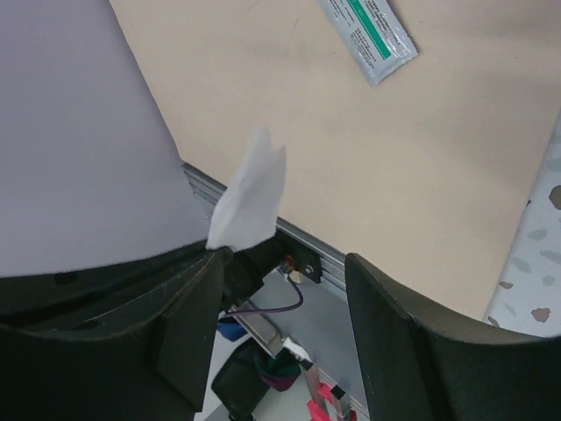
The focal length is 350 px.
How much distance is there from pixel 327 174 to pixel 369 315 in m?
0.289

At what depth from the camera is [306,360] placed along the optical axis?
0.916 m

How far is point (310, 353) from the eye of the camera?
0.883 m

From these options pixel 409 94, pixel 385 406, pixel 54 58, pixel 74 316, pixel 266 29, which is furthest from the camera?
pixel 54 58

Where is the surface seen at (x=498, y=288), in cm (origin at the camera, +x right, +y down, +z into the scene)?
(18.6, 6.5, 30.2)

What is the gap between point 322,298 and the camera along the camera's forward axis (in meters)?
0.607

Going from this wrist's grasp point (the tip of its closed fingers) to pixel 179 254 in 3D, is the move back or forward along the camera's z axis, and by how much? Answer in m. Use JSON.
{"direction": "forward", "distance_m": 0.033}

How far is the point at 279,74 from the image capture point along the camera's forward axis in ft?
1.128

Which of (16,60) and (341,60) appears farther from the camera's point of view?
(16,60)

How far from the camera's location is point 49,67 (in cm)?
52.3

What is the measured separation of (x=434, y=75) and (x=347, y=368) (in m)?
0.653

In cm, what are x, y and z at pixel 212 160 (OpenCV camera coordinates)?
(-13.1, -9.8, 60.3)

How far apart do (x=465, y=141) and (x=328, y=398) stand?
841mm

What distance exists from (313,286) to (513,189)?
40.9 centimetres

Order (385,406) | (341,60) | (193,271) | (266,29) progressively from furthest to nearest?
(266,29), (341,60), (193,271), (385,406)

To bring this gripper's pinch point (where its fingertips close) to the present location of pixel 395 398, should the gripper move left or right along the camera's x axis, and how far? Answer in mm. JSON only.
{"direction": "right", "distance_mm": 27}

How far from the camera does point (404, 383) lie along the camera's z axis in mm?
74

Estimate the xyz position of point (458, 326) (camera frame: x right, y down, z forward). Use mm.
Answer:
(34, 22, 67)

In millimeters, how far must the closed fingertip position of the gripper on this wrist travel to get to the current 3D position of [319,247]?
352

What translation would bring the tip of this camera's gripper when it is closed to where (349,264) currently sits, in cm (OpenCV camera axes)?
(2.6, 0.2, -1.0)

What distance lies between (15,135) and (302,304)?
574 millimetres

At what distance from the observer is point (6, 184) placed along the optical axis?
0.542 meters

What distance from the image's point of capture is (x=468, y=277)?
317 millimetres

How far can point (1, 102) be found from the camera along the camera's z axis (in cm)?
50.0

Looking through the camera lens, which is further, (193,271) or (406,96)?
(406,96)

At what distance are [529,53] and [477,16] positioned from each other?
3.5cm
